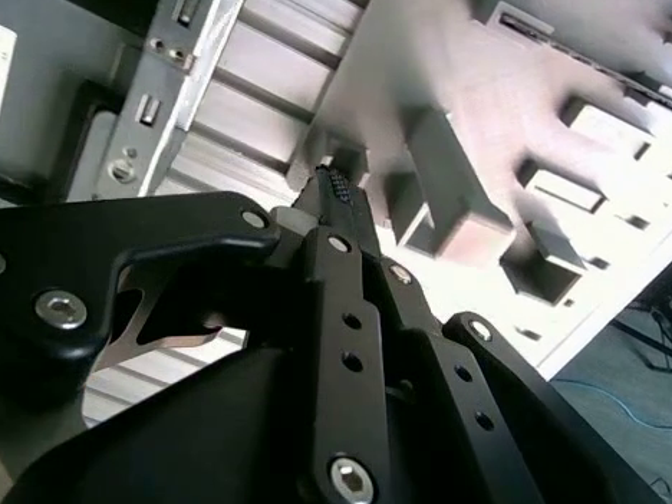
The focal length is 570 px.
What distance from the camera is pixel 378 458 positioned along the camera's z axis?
0.071 m

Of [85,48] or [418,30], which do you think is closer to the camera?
[85,48]

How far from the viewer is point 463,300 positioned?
0.454 metres

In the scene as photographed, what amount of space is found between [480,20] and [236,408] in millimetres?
306

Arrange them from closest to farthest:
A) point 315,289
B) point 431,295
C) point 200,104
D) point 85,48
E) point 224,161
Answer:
point 315,289
point 85,48
point 200,104
point 224,161
point 431,295

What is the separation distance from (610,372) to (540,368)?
4.296 feet

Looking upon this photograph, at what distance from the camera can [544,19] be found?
335 millimetres

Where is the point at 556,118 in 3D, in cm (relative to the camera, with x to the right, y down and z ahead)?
(13.9, -8.5, 36.9)

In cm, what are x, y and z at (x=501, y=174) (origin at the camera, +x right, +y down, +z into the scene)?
(11.0, -5.2, 38.8)

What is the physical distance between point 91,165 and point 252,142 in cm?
18.4

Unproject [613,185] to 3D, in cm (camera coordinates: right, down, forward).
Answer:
(18.7, -4.5, 39.7)

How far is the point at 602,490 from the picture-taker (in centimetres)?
9.2

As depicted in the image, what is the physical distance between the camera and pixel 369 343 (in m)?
0.094

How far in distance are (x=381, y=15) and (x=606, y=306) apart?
11.41 inches

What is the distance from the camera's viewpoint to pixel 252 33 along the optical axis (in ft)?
1.114

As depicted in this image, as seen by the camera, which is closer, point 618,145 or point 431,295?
point 618,145

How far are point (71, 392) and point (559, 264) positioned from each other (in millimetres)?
386

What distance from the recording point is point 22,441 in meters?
0.067

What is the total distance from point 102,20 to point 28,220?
0.131 m

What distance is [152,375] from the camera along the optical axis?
1.597 feet

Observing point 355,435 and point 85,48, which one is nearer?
point 355,435

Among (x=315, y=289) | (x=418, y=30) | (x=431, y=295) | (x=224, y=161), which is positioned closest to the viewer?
(x=315, y=289)

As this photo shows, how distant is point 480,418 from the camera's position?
0.090 meters
